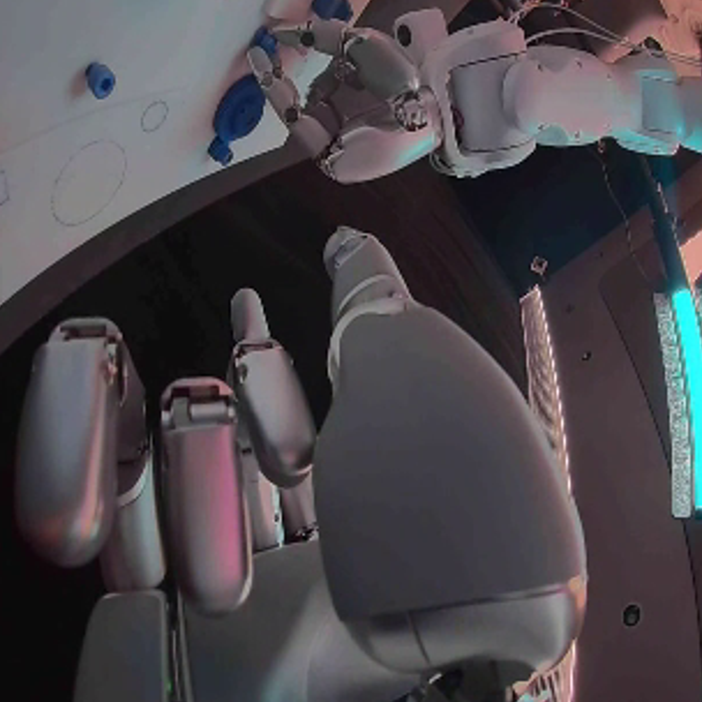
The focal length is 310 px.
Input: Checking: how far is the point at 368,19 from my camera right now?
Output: 0.327 meters
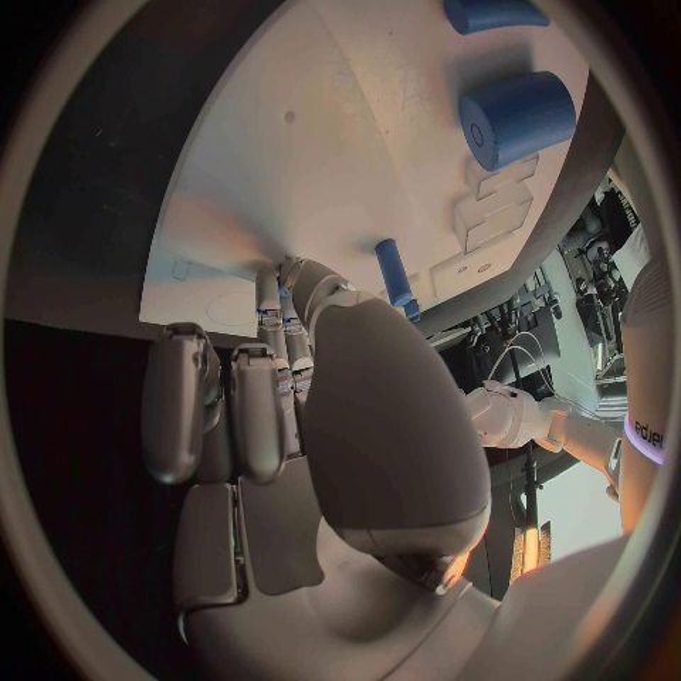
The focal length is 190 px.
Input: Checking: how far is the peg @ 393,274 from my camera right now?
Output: 0.120 meters
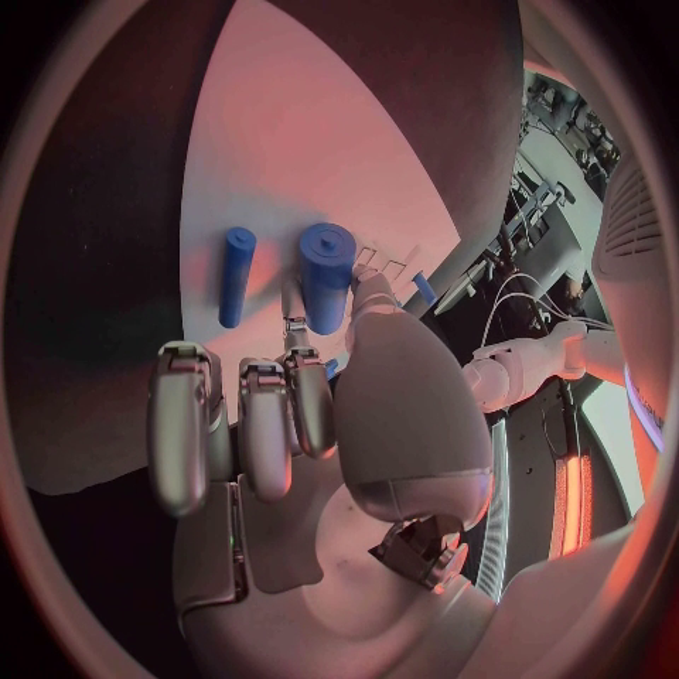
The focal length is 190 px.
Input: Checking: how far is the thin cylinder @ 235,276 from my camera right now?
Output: 0.083 meters
